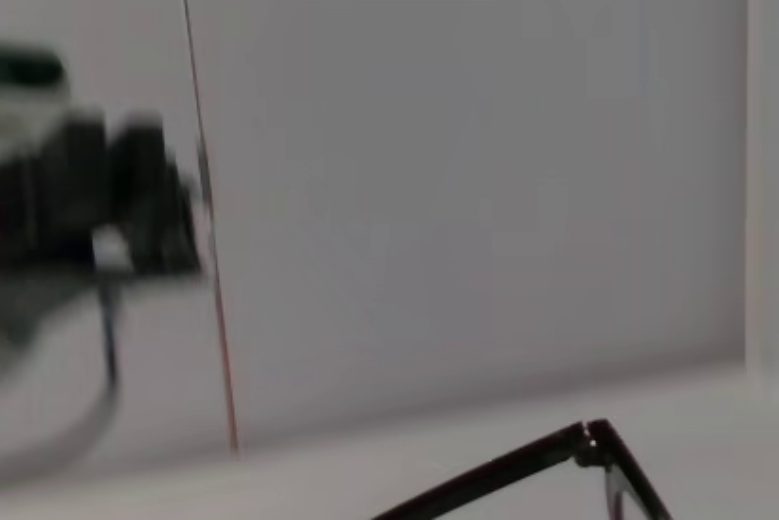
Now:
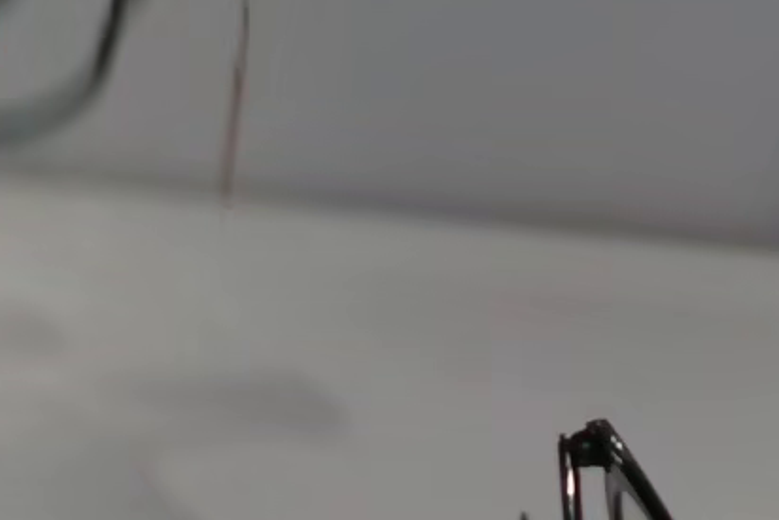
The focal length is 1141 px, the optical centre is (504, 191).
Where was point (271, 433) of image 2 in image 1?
out of view
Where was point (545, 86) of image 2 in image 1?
[484, 284]
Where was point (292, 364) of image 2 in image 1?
out of view
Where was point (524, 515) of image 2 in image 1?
out of view
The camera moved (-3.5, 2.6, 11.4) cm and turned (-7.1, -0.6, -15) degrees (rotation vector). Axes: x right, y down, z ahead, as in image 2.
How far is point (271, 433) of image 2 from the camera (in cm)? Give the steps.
Same point in image 1: out of view, so can't triangulate
Estimated depth ≈ 45.8 cm
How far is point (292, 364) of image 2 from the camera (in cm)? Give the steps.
Same point in image 1: out of view, so can't triangulate
Estimated depth ≈ 51.0 cm
